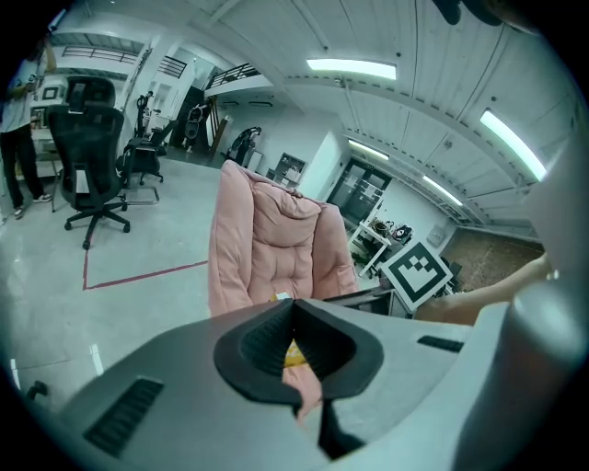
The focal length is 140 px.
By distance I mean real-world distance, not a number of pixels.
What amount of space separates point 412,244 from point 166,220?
180.6 centimetres

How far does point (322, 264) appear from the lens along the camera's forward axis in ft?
2.195

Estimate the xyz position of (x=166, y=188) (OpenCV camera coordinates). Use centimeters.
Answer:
(-187.1, -67.2, 160.4)

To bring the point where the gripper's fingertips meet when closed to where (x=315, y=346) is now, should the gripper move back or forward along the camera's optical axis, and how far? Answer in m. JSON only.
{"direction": "back", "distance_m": 0.032}

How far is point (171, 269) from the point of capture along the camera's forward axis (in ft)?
2.760

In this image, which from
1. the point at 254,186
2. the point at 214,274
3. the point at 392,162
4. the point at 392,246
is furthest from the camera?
the point at 392,162

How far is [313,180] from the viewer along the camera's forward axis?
394.3cm

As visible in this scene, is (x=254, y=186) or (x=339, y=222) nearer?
(x=254, y=186)

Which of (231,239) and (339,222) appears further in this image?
(339,222)

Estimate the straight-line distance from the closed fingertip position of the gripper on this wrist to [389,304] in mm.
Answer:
118

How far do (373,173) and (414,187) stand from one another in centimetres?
151.8

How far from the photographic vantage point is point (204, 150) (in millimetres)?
3538

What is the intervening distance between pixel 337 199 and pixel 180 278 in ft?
16.754

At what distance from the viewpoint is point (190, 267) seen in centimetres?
95.8

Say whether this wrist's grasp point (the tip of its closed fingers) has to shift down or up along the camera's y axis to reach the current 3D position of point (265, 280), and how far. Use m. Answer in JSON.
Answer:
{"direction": "down", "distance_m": 0.124}

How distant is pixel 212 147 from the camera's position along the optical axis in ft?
11.818

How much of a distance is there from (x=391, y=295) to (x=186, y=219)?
1816 mm

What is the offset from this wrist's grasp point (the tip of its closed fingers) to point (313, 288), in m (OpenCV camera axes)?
(0.100, 0.225, 0.556)

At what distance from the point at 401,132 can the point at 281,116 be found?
10.768 ft

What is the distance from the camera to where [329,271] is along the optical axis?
0.660 metres

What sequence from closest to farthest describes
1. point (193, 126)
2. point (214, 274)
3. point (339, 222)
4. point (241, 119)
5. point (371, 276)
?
point (214, 274), point (339, 222), point (371, 276), point (193, 126), point (241, 119)

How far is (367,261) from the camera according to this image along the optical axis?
261.2 centimetres

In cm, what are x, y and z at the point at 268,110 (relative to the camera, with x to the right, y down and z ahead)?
(-75.0, -392.7, 358.2)

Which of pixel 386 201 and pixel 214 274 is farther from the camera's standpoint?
pixel 386 201

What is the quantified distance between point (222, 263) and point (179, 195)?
6.846 feet

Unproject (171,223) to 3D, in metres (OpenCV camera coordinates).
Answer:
(-1.260, -0.105, 1.195)

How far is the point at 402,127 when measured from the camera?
1955 mm
